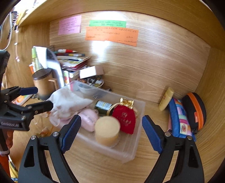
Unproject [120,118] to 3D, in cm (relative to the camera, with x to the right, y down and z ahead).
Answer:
(2.5, 6.6, 21.8)

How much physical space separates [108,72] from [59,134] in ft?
1.049

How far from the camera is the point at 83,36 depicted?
29.7cm

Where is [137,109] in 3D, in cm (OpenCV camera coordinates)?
(8.0, 4.8, 24.8)

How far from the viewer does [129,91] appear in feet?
1.220

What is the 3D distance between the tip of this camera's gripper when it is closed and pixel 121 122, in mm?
97

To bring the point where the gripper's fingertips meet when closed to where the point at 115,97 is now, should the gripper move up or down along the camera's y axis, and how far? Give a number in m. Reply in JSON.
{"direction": "up", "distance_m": 0.025}

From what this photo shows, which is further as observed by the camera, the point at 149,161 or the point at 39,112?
the point at 149,161

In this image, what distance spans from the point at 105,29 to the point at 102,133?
0.328 m

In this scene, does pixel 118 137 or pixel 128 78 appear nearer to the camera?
pixel 118 137

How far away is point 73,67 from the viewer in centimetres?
27.8

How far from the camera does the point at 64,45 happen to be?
338 millimetres

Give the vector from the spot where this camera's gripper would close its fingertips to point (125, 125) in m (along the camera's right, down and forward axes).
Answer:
(0.036, 0.044, 0.081)

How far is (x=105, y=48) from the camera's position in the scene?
0.304 m

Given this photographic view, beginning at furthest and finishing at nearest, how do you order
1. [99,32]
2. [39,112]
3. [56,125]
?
[99,32], [56,125], [39,112]

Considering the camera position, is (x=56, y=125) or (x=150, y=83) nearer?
(x=56, y=125)

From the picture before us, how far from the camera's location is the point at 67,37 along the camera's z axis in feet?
1.024

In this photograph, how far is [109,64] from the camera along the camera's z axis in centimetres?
33.8

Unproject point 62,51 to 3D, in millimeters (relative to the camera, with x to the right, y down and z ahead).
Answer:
(-211, -183, 307)

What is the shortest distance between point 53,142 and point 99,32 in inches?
13.83

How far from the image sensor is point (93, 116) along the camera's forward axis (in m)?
0.199

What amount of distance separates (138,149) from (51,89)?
1.200 feet

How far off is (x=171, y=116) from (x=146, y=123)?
0.760 ft

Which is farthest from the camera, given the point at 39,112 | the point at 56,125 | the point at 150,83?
the point at 150,83

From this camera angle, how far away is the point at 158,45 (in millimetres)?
236

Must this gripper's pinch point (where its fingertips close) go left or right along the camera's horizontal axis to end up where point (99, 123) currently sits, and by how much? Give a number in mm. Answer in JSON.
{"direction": "left", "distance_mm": 25}

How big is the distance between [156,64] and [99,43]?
23.4 cm
